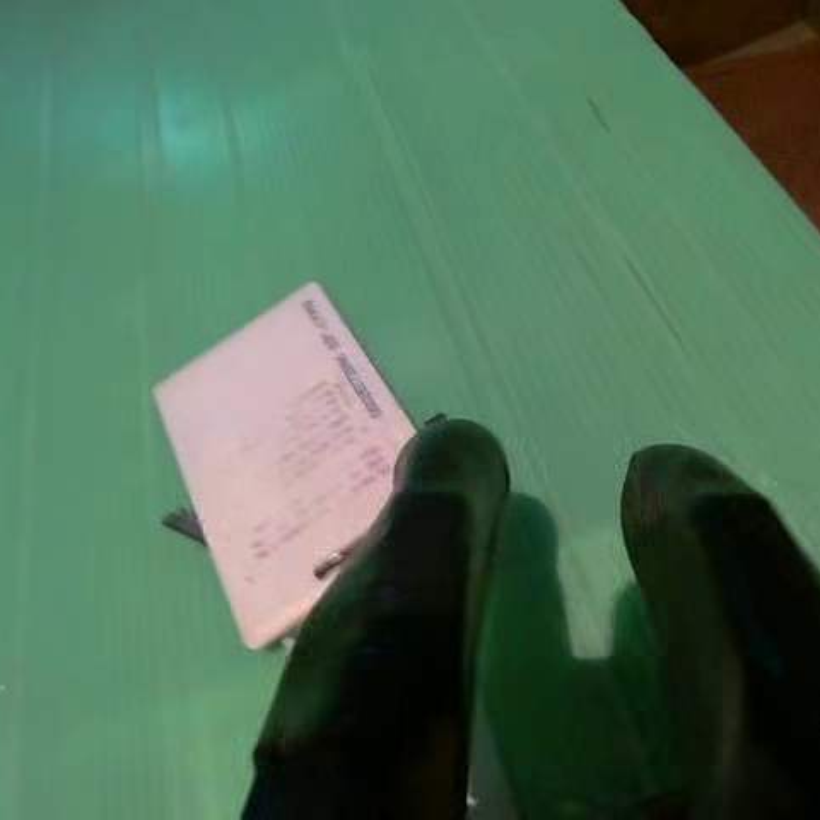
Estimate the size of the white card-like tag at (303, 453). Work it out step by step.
Physical size ≈ 5.3 cm
Endpoints: (201, 521), (392, 395)
Size in pixels = sqrt((392 - 201)^2 + (521 - 395)^2) = 229 px
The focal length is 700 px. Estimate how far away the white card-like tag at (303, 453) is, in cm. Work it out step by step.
Depth = focal length * physical size / size in pixels = 700 * 5.3 / 229 = 16.2 cm
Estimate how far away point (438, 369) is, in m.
0.176
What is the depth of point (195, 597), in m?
0.162
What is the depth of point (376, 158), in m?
0.216
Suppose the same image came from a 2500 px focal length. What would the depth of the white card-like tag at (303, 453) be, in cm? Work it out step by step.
Depth = focal length * physical size / size in pixels = 2500 * 5.3 / 229 = 57.9 cm
